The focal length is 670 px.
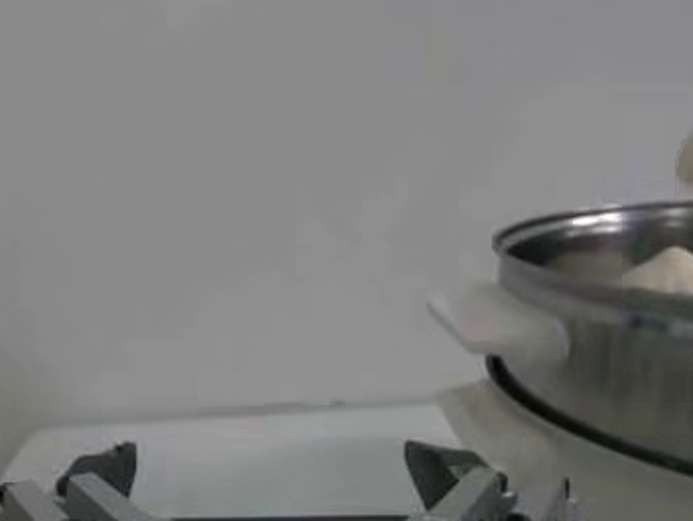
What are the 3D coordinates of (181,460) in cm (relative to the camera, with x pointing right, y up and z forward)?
(-15.3, -18.6, 59.6)

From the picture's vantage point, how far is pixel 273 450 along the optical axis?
0.614 m

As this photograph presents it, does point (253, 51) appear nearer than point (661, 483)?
No

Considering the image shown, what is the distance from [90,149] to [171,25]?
0.140m

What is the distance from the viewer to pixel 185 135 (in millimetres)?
635

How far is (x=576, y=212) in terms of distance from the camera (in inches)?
18.87

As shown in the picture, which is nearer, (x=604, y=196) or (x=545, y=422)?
(x=545, y=422)

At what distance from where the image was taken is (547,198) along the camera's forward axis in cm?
69.3

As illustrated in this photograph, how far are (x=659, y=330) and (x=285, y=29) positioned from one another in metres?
0.460

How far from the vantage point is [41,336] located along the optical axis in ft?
2.149

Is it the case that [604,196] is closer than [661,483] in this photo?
No

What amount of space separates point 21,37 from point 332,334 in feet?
1.373

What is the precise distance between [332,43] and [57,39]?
0.844 ft

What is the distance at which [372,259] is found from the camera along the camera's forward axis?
0.683 m

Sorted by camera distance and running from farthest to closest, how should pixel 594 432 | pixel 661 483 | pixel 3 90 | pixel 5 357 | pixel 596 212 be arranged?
pixel 5 357 > pixel 3 90 > pixel 596 212 > pixel 594 432 > pixel 661 483

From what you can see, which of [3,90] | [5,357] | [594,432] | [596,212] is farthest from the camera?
[5,357]

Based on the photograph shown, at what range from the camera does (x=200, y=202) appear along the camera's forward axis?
65.0cm

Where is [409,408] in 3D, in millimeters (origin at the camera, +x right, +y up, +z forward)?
(62, -153, 702)

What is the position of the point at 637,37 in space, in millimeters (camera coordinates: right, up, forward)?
(261, 202, 671)

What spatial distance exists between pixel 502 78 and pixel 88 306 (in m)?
0.461

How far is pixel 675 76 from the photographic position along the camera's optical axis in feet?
2.241

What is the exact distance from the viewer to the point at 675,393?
27.7 cm

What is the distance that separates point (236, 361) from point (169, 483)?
0.162m
